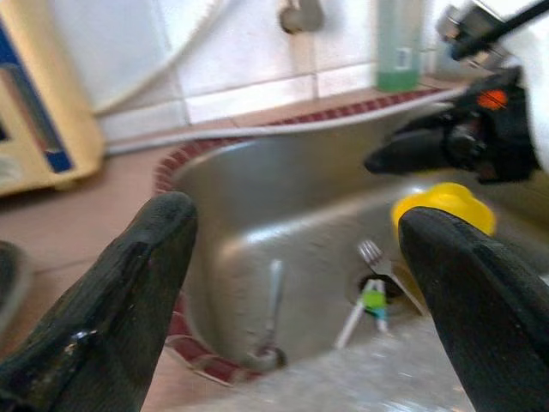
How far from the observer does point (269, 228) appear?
46.4cm

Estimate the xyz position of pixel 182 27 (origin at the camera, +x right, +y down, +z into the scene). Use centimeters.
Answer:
(-12.0, -22.0, 42.5)

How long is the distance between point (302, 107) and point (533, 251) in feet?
1.100

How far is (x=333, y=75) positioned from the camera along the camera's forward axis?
1.685 feet

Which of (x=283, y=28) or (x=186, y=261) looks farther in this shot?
(x=283, y=28)

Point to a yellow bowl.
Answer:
(446, 206)

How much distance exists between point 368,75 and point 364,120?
130mm

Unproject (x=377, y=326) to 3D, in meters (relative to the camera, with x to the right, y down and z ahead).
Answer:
(0.102, 0.125, 0.352)

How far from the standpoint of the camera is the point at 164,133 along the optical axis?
1.509 ft

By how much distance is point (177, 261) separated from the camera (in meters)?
0.086

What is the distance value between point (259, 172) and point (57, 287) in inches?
10.46

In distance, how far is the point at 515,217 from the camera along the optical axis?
0.421 m

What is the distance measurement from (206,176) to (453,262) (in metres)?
0.348

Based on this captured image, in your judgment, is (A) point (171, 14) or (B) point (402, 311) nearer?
(B) point (402, 311)

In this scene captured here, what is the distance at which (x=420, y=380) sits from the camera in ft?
0.348

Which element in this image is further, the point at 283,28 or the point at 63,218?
the point at 283,28

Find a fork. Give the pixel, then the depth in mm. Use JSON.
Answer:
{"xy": [374, 258], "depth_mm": 434}

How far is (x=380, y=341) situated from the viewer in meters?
0.123

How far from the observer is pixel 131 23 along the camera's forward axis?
40.7cm
